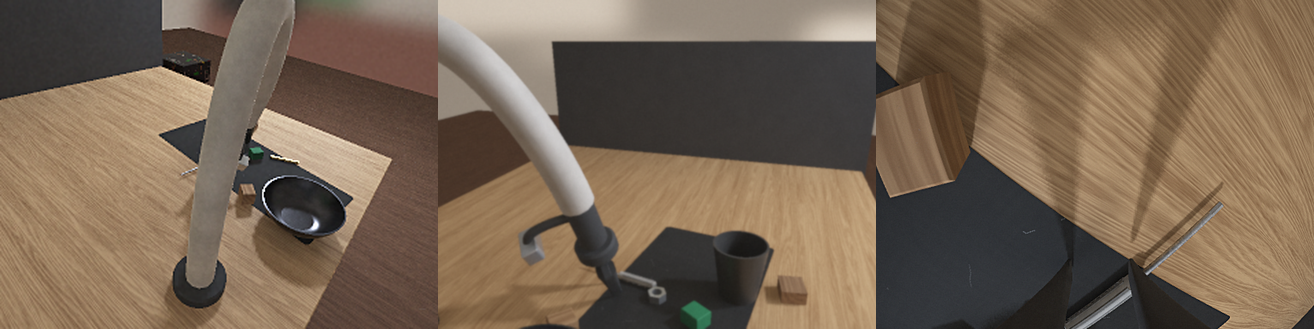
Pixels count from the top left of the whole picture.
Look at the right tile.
Could you estimate how far the surface at (1243, 145) is from the camera? I need it in mm. 150
Give me the direct distance from the screwdriver located at (1122, 285) to the surface at (1243, 145). I need it in mm. 122
Is it the block located at (915, 134) or the screwdriver located at (1122, 285) that's closer to the camera? block
Tell me the distance from the viewpoint to the surface at (1274, 223). I need it in mm. 199
Estimate how far from the lens the surface at (936, 221) is. I need it in mm. 118
